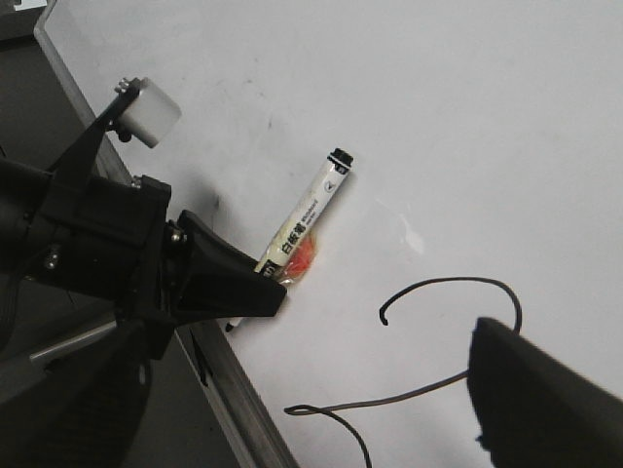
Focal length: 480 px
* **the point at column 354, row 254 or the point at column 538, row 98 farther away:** The point at column 354, row 254.
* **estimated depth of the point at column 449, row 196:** 257 millimetres.
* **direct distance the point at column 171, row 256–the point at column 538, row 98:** 209 millimetres.
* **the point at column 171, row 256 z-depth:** 264 millimetres.
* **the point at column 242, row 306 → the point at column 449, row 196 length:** 135 millimetres.
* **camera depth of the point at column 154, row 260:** 237 millimetres.
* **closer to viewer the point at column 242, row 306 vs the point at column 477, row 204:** The point at column 477, row 204.
